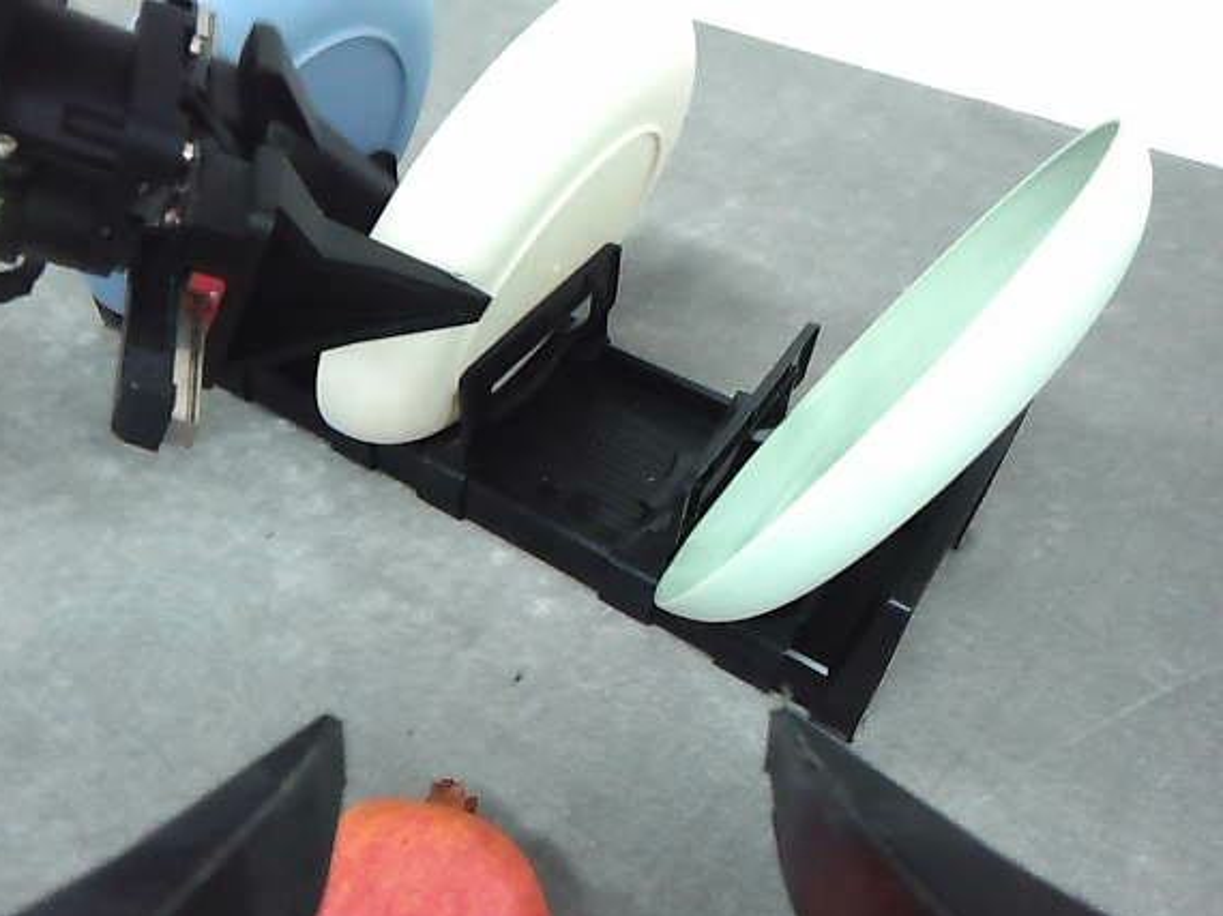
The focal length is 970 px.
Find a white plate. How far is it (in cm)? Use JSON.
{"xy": [949, 365], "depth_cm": 22.0}
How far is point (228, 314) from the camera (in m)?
0.264
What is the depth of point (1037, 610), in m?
0.378
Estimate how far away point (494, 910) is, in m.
0.240
